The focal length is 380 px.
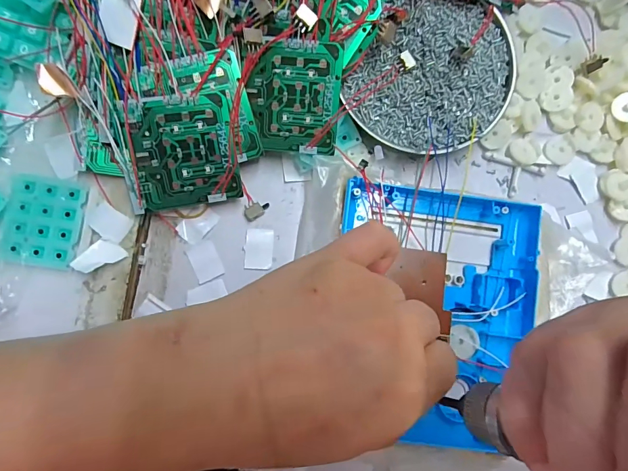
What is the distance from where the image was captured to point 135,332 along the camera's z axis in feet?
0.457

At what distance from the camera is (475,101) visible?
0.273 metres

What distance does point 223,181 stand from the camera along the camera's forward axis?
26.6cm

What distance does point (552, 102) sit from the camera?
0.303 metres

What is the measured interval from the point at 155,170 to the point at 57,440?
0.170m

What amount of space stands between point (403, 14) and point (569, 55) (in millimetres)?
141

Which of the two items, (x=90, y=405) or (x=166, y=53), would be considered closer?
(x=90, y=405)

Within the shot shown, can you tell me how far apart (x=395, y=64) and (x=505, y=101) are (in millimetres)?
85

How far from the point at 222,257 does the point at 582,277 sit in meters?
0.267

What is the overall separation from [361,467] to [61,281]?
25.1 centimetres

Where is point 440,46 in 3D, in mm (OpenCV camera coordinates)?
(92, -138, 278)

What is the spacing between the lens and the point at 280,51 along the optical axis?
25.0cm

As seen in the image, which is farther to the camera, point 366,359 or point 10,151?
point 10,151

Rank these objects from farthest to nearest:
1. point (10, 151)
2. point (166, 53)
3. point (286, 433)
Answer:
point (10, 151) > point (166, 53) > point (286, 433)

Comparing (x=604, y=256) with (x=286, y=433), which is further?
(x=604, y=256)

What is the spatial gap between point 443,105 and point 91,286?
28.0cm

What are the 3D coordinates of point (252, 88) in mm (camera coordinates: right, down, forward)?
(-42, -99, 257)

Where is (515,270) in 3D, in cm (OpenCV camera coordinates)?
(13.9, 2.4, 26.2)

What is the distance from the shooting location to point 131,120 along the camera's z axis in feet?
0.789

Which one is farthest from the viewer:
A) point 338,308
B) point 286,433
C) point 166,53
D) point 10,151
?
point 10,151

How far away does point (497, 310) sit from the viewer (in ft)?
0.829

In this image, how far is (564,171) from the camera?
1.004ft

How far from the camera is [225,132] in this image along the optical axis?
25.8 cm
